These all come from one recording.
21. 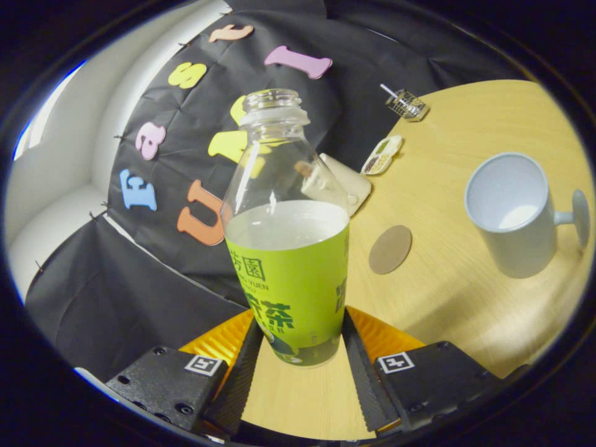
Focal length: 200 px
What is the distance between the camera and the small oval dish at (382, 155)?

Around 561 mm.

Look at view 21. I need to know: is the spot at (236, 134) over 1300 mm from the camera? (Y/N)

N

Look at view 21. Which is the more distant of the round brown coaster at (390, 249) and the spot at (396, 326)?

The round brown coaster at (390, 249) is farther.

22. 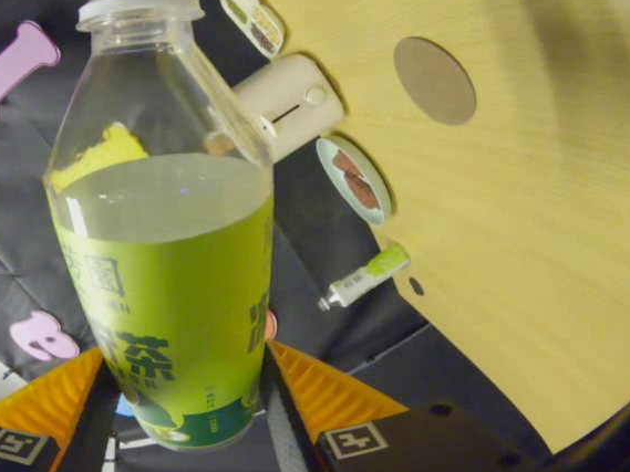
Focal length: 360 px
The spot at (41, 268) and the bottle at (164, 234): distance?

I get 917 mm.

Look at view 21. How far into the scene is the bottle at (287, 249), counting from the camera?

That's 76 mm.

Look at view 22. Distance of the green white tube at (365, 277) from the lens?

Roughly 763 mm from the viewpoint.

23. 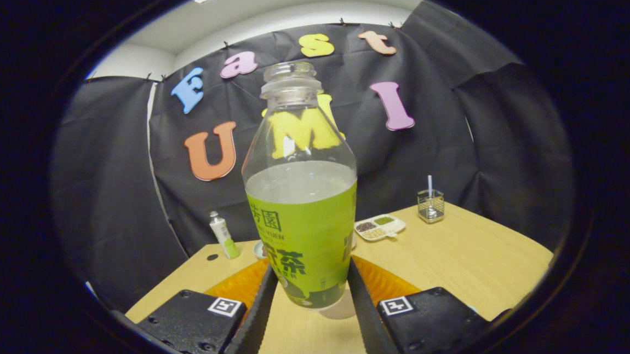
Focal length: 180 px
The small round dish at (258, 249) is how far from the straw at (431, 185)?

660 mm

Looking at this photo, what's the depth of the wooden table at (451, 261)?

It's roughly 263 mm from the lens.

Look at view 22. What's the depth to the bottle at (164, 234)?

The depth is 68 mm.

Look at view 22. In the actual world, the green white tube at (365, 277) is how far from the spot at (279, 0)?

The distance is about 628 mm.

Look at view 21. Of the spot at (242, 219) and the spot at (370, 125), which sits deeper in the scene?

Looks like the spot at (370, 125).

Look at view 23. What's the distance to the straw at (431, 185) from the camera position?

It's roughly 529 mm from the lens.

